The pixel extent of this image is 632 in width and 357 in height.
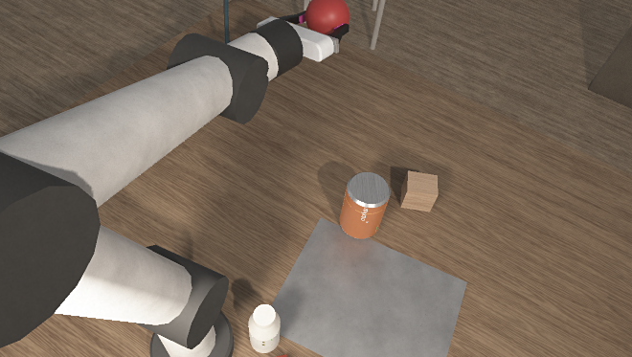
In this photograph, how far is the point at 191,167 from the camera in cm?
88.9

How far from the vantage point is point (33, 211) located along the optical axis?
217mm

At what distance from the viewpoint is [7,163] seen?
23.1cm

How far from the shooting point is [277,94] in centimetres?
103.4

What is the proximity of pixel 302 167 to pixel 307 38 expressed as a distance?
34.3 cm

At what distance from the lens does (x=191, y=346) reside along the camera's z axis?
51.2cm

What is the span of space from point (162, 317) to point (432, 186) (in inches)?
21.35

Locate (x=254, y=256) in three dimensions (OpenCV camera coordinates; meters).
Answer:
(-0.105, 0.132, 0.787)

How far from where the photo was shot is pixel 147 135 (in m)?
0.353

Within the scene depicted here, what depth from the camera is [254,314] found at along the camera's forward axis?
0.626 meters

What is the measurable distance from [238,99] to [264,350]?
1.234 ft

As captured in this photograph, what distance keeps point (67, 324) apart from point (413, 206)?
59.9 centimetres

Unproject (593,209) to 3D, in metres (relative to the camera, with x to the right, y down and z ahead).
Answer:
(0.568, 0.063, 0.906)

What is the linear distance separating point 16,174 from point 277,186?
66.2 centimetres

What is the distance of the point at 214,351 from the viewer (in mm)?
654

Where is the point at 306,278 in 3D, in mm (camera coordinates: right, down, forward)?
(-14, 167, 768)

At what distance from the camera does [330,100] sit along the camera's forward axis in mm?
1035

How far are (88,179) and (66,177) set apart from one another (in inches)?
0.69
